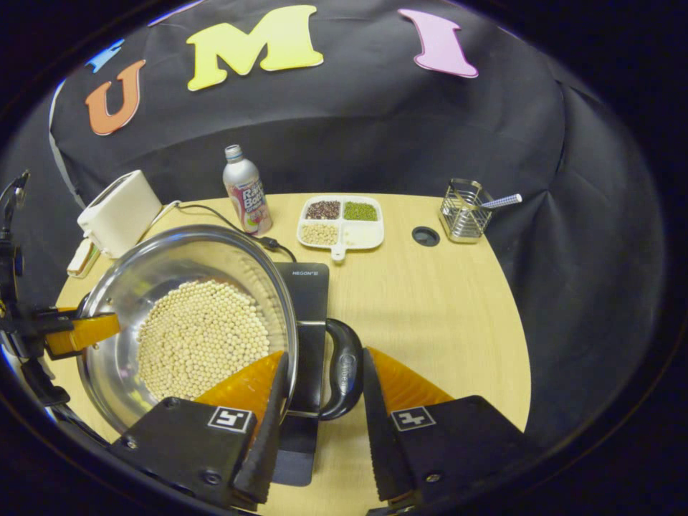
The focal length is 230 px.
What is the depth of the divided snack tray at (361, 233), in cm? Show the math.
Physical span ≈ 16.1 cm
Edges: (297, 228), (383, 228)
Span in the image = 383 − 297 = 86 px
Distance = focal length × physical span ÷ span in the image = 230 × 16.1 ÷ 86 = 43.1 cm
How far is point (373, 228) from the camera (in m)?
0.409
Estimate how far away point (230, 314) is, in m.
0.220
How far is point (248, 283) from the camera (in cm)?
22.3
